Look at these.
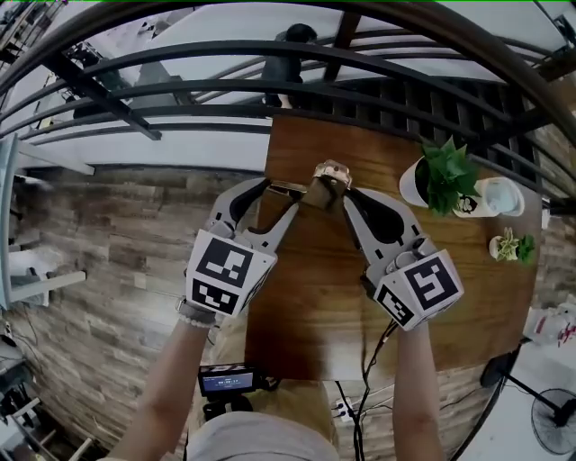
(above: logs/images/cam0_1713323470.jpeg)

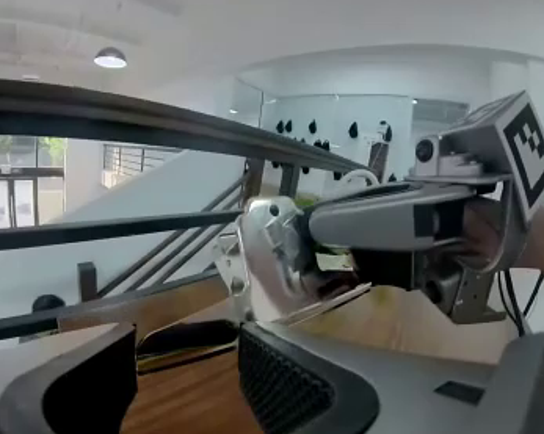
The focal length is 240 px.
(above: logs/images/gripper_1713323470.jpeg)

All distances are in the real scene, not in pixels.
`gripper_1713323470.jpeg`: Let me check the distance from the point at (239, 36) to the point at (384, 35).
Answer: Just about 1.89 m.
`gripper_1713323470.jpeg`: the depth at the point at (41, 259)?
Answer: Roughly 1.28 m.
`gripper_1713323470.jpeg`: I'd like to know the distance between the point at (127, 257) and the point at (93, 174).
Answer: Somewhere around 5.44 m.
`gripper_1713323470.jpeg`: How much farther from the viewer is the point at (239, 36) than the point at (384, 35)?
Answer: My estimate is 0.84 m.
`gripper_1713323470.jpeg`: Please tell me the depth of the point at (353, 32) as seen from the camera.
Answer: Its depth is about 2.09 m.
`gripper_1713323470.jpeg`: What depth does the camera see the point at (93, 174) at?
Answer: It's 5.49 m away.
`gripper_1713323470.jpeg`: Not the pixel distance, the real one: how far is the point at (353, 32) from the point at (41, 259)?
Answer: roughly 3.57 m
